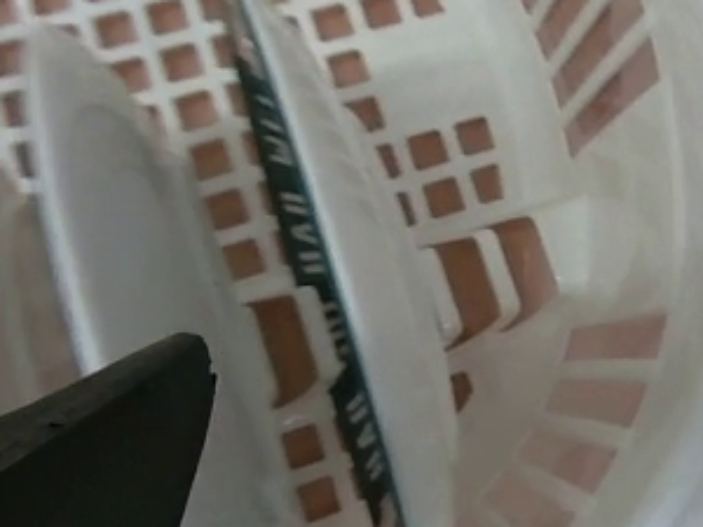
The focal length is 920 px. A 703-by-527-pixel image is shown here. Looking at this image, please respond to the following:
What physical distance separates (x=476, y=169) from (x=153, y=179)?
180 millimetres

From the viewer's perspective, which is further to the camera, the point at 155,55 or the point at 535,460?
the point at 155,55

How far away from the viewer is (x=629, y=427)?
0.259 metres

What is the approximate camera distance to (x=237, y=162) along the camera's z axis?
0.394 metres

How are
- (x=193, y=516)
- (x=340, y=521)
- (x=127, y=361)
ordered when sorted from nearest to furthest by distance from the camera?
(x=127, y=361) < (x=193, y=516) < (x=340, y=521)

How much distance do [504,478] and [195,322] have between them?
6.31 inches

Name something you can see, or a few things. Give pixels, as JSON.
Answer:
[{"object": "plates", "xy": [350, 366]}]

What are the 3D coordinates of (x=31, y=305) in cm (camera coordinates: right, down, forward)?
(-8.0, 1.1, 25.1)

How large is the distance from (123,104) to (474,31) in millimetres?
194

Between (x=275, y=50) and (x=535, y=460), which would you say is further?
(x=535, y=460)

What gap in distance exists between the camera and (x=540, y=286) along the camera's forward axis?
346 millimetres

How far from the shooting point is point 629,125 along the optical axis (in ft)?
0.984

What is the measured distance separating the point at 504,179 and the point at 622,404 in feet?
0.472

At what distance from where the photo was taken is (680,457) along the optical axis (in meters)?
0.224

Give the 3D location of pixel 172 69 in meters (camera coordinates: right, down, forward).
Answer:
(-0.073, -0.082, 0.400)

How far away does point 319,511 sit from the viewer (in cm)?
37.7

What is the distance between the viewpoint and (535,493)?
301mm

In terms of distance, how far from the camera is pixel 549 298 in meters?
0.347
